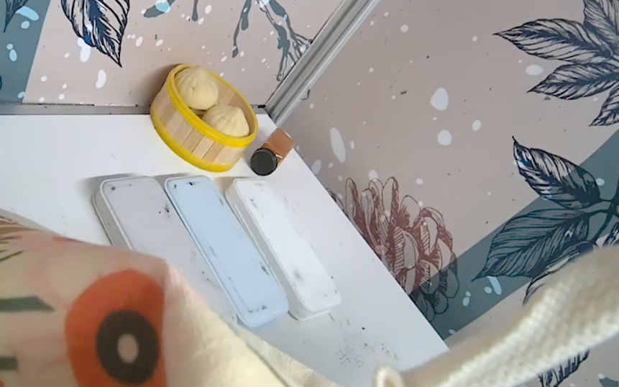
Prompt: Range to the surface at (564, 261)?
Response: 33.3 inches

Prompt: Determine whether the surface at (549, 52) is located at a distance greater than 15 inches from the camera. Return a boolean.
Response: true

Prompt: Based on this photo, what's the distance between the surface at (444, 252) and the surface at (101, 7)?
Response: 26.9 inches

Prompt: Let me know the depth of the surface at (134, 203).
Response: 21.1 inches

